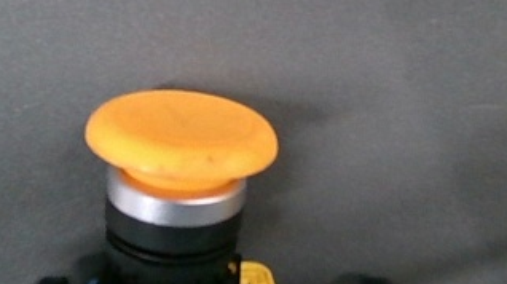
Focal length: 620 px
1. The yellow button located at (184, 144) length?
That's around 0.039m.
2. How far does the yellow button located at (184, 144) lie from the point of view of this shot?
It's roughly 0.122m from the lens.
